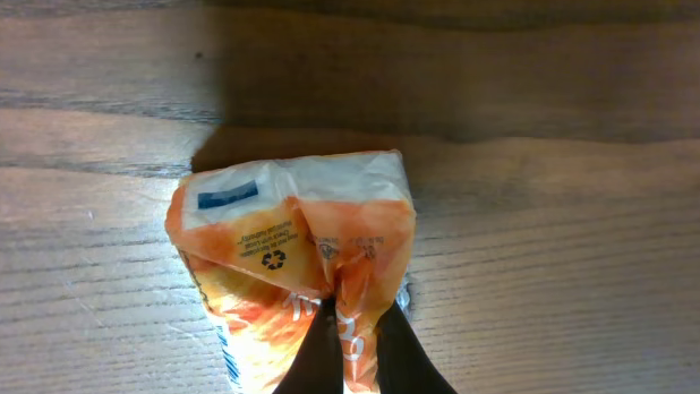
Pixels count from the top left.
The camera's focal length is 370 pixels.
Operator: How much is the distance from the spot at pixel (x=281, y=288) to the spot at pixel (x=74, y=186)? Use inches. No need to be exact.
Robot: ~2 in.
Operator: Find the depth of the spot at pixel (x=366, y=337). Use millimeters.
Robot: ~82 mm.
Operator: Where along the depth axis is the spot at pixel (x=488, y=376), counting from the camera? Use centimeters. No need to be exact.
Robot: ~14 cm.
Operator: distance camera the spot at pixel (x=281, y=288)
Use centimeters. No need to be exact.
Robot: ~8 cm.
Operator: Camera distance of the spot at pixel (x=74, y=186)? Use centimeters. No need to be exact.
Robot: ~9 cm.
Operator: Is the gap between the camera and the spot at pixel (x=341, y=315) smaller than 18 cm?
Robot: Yep.
